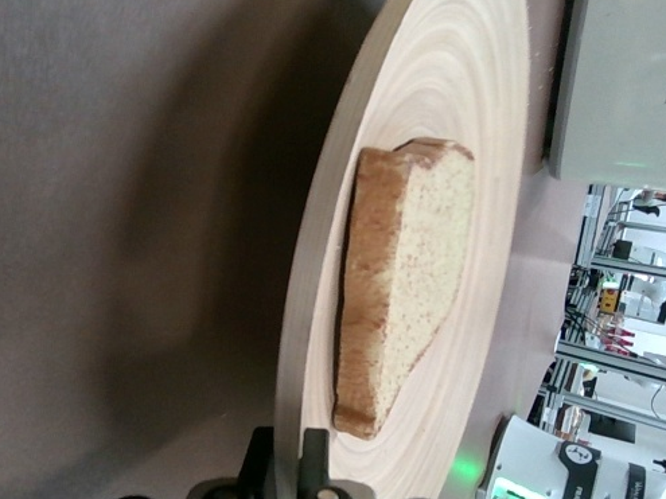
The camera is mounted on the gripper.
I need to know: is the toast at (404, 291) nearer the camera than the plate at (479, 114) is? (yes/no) Yes
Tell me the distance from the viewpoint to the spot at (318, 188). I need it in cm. Approximately 13.9 centimeters
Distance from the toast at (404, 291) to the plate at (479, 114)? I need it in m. Approximately 0.133 meters
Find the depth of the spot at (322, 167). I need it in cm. Approximately 14.1 centimeters
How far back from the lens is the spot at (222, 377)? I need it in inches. Approximately 7.3 inches
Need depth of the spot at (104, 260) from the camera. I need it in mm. Approximately 135 millimeters
